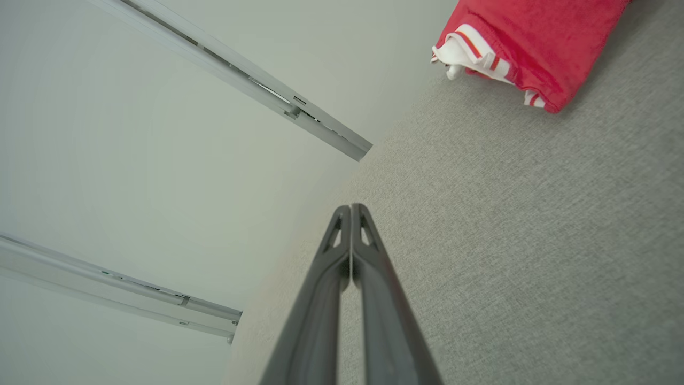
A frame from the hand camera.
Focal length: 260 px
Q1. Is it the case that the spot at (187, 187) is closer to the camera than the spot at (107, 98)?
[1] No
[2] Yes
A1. [1]

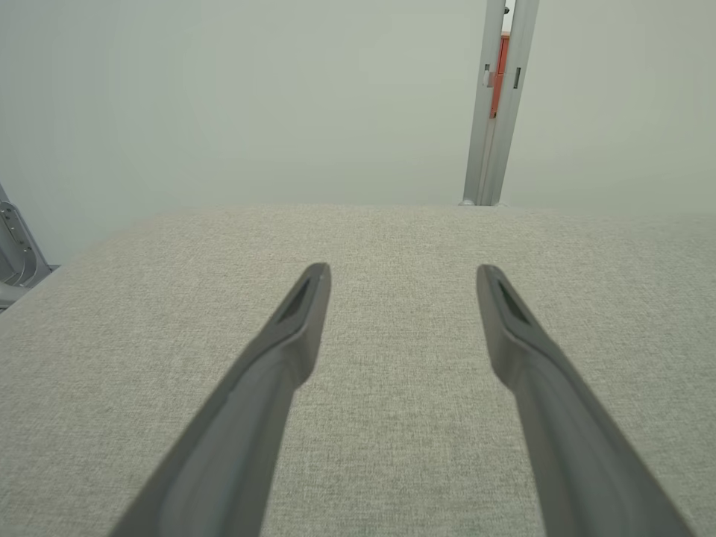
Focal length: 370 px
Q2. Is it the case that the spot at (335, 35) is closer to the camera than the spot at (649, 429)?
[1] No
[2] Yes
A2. [1]

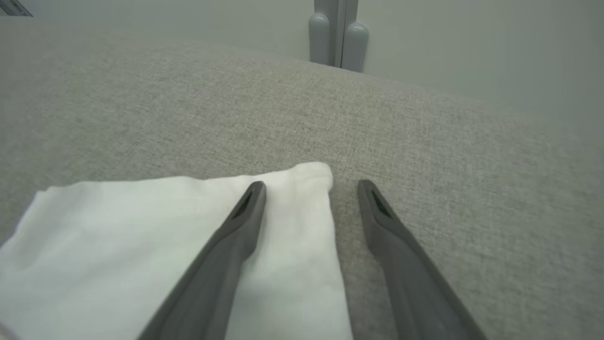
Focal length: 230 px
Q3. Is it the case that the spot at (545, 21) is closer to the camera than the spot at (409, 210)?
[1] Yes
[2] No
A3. [2]

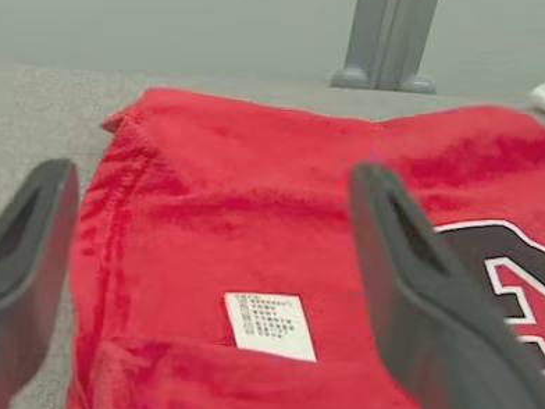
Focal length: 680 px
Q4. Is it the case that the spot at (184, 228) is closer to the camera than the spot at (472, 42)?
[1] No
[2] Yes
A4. [2]

